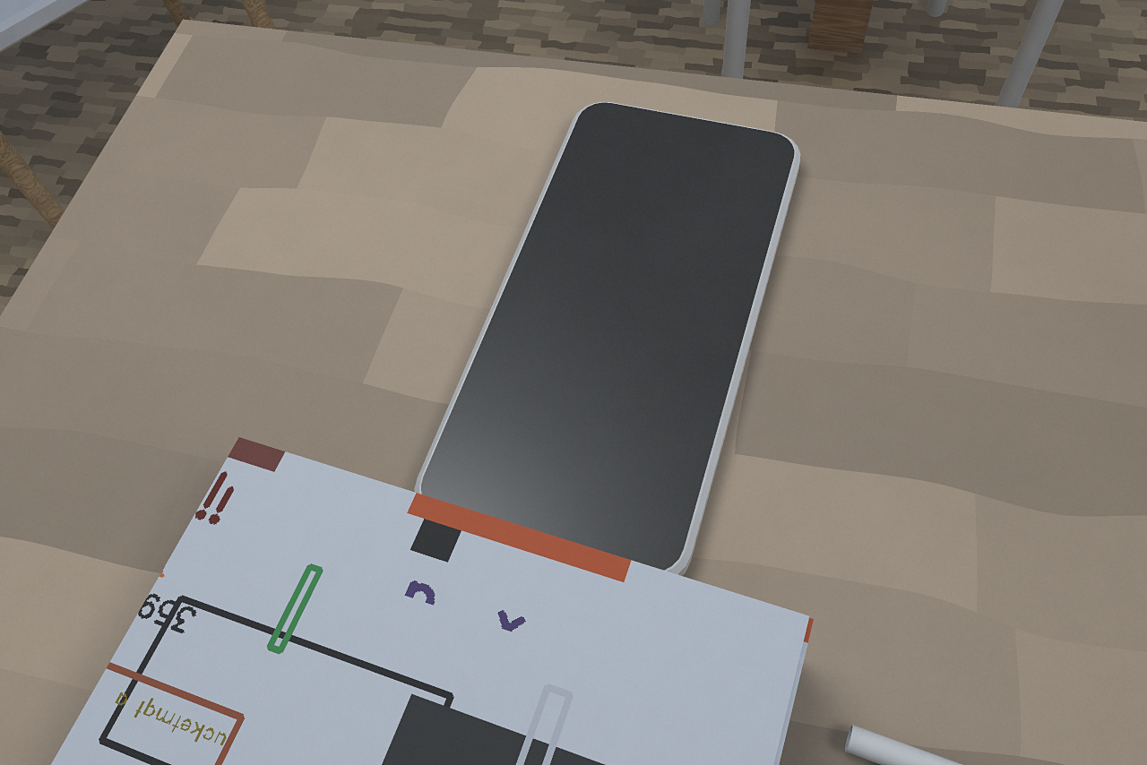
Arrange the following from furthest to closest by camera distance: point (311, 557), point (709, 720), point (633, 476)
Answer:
point (633, 476) > point (311, 557) > point (709, 720)

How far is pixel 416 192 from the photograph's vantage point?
0.30 m

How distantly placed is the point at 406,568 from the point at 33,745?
0.10 metres

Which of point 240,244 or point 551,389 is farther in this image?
point 240,244

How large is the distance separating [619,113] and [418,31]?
1553 millimetres

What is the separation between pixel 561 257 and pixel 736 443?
0.239 ft

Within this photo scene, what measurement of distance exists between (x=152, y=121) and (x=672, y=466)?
0.711 ft

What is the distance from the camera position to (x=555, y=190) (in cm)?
28.8

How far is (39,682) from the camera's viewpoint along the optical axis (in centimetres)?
23.3

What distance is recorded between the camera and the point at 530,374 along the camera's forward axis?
0.26 meters

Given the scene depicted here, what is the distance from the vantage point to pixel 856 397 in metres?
0.26

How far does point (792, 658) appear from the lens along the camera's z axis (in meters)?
0.19

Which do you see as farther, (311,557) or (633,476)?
(633,476)

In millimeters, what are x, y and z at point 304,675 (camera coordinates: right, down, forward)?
(-55, 60, 198)

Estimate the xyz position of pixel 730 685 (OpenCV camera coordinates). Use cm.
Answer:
(3.1, 6.0, 19.1)

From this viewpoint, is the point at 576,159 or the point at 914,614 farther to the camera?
the point at 576,159

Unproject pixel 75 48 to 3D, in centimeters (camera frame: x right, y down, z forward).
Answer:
(-91.1, -61.1, 177.2)

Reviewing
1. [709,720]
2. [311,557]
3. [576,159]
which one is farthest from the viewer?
[576,159]

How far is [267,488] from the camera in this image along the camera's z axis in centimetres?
22.0

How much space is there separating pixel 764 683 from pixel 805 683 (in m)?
0.04

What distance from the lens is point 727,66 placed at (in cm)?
127.7

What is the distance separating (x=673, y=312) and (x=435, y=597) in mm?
104

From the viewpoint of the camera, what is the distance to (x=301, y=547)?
212 mm
